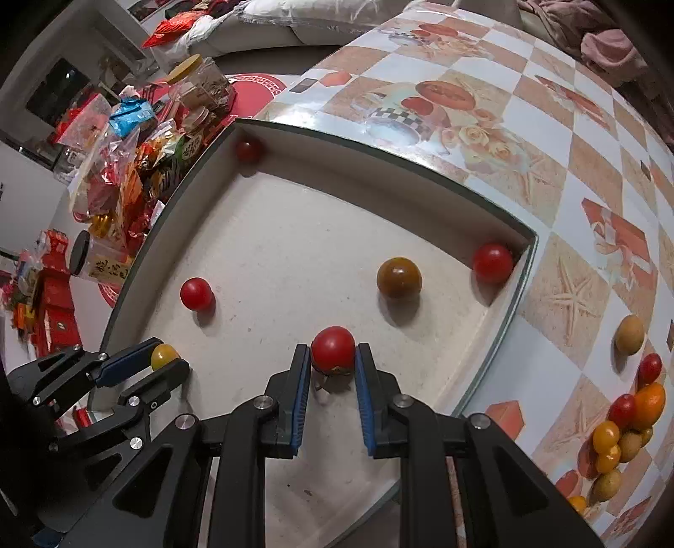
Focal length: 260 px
Pixel (305, 100) sits 19.0 cm from the camera.
Pixel (180, 271) sits 17.4 cm from the camera.
The distance between the camera and pixel (280, 146) comes out to 16.3 cm.
Seen from the camera, pixel (278, 218) lies at a depth of 16.2 cm.
Pixel (406, 154) sits 15.3 cm from the camera.
Measured from the camera, pixel (290, 325) is 14.3 cm away.
Pixel (176, 196) lies at roughly 15.3 cm from the camera.
